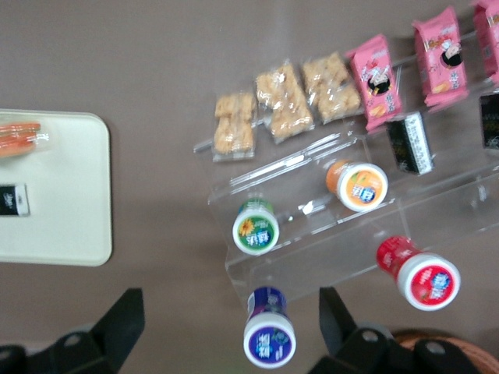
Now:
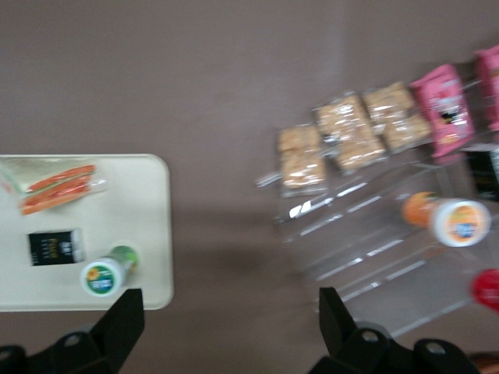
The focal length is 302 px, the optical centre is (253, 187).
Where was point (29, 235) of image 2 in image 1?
out of view
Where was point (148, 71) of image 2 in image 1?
[91, 32]
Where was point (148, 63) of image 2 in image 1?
[91, 24]
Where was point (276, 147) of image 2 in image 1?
[214, 113]
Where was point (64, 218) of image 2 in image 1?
[9, 173]
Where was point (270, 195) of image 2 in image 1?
[206, 160]
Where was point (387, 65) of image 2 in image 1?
[328, 35]
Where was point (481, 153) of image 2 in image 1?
[398, 122]
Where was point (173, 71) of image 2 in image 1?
[116, 33]
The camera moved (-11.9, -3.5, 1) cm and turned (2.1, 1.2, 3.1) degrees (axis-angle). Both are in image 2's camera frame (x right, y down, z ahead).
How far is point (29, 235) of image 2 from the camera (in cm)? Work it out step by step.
Same point in image 1: out of view, so can't triangulate
Estimated depth: about 48.4 cm
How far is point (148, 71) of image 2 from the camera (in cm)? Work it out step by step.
Same point in image 1: (91, 32)
Lens distortion: small
Without the rotation = (91, 32) rotated by (-2.1, -1.2, -3.1) degrees = (78, 53)
Disparity in x = 78 - 148 = -70 px
Pixels from centre = 78 - 253 = -175 px
Depth = (focal length * move right - pixels from centre * move ahead) / disparity = (302 * (-11.9) - (-175) * 1) / (-70) = (-3593.8 - (-175)) / (-70) = -3418.8 / (-70) = 48.8 cm
